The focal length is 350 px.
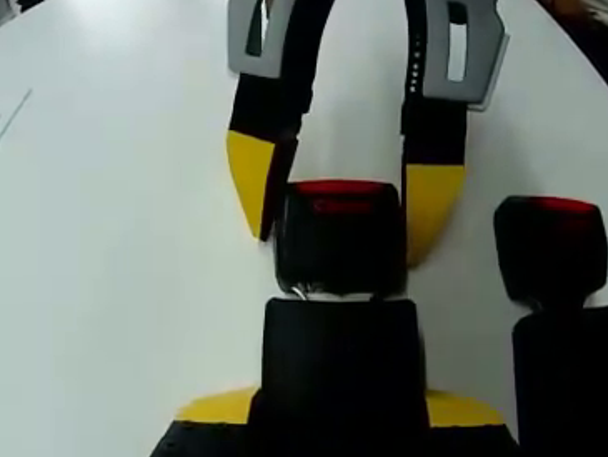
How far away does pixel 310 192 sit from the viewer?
13.9 centimetres

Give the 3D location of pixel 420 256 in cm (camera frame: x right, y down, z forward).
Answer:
(4.8, 1.2, 14.0)

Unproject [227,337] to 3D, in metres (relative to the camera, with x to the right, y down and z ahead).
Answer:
(-0.032, 0.045, 0.139)

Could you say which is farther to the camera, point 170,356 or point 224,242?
point 224,242

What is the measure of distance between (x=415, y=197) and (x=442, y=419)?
0.08 metres

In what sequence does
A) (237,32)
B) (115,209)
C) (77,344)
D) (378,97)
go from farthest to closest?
(378,97)
(115,209)
(77,344)
(237,32)

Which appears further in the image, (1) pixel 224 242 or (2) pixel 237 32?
(1) pixel 224 242

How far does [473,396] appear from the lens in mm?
117

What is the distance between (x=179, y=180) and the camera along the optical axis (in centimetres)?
18.3

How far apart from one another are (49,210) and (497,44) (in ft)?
0.82

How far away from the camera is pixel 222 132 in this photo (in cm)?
19.8

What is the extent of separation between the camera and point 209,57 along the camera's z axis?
0.24m

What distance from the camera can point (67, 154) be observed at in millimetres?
207

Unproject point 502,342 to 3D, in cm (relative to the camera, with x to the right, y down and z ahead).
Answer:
(8.2, 4.9, 12.6)

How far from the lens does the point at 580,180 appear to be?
16.3cm

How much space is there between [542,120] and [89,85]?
1.175ft

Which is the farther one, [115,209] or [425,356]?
[115,209]

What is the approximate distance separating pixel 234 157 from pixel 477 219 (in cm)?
11.6

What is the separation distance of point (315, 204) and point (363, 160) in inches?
2.19

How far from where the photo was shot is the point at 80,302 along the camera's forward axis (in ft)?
0.49

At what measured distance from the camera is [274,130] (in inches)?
5.11

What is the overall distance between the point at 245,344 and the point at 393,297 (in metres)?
0.06

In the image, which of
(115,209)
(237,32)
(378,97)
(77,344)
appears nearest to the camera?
(237,32)
